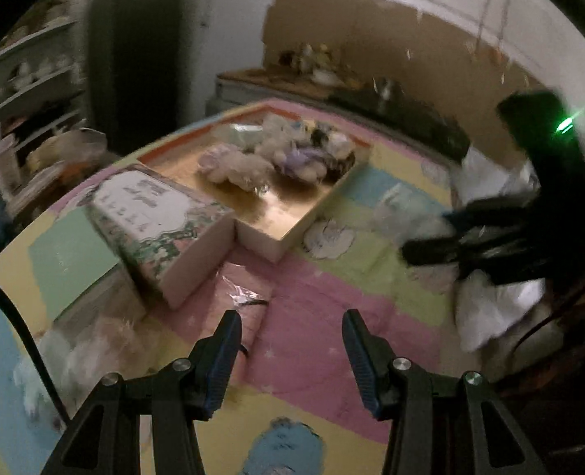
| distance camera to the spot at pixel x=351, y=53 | 114.1 centimetres |
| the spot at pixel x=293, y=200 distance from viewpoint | 30.0 centimetres |
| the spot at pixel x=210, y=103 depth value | 145.7 centimetres |
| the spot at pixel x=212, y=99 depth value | 145.0 centimetres |
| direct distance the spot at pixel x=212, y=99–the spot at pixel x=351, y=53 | 93.0 centimetres |
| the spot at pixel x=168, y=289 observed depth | 15.7 centimetres |
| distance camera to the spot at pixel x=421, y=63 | 99.6 centimetres |
